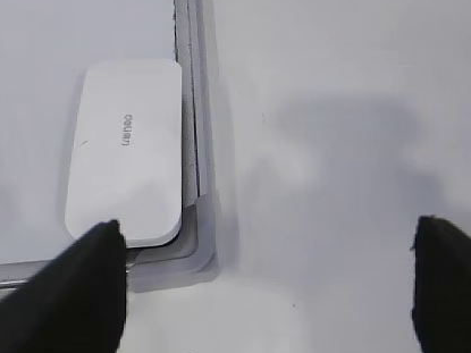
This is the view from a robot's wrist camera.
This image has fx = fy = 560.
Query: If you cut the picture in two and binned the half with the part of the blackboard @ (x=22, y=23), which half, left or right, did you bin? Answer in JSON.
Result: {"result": "left"}
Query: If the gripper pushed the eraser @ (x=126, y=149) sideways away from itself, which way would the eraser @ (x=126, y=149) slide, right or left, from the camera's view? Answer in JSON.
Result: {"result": "left"}
